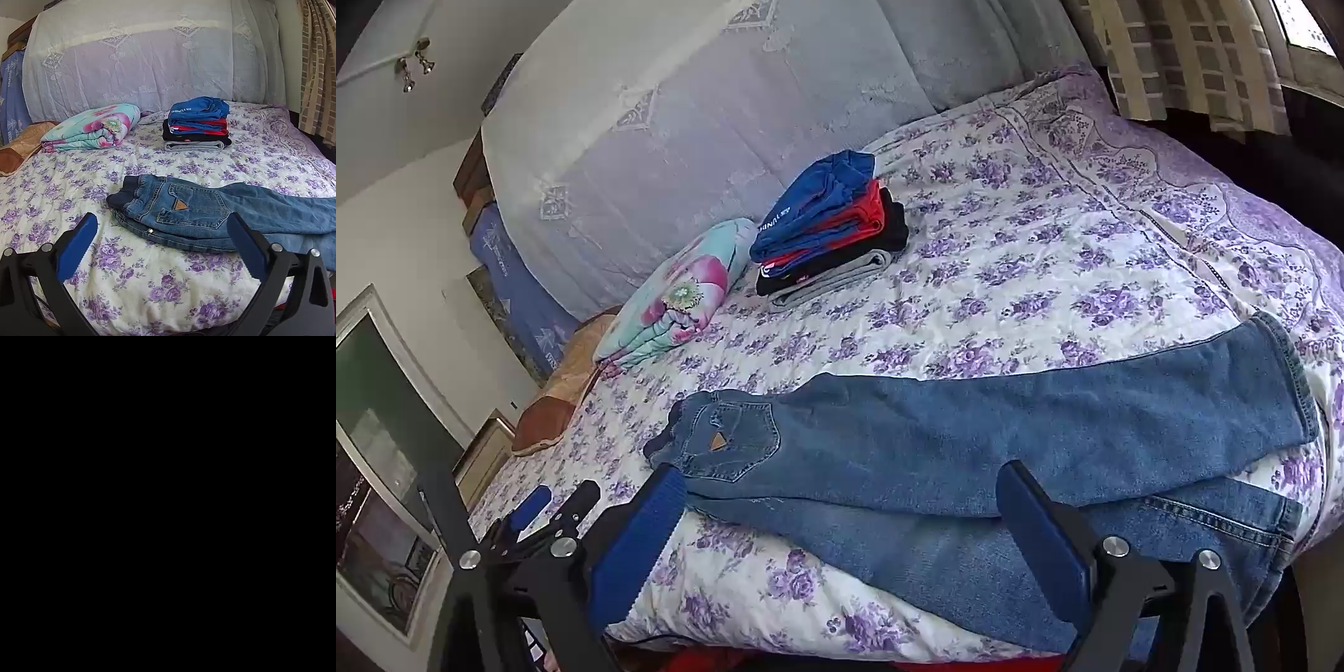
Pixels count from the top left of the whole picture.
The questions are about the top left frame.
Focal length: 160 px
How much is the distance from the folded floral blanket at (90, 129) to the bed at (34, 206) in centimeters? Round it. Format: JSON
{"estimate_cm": 40}
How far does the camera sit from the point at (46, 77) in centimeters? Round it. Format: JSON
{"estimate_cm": 72}
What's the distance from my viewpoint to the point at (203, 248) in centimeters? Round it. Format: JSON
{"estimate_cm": 21}
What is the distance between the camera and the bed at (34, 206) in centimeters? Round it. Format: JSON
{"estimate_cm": 28}
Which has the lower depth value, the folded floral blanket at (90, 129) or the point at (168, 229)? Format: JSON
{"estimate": "point at (168, 229)"}
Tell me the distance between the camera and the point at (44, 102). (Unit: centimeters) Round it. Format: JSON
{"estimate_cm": 81}
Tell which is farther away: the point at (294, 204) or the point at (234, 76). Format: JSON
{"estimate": "point at (234, 76)"}
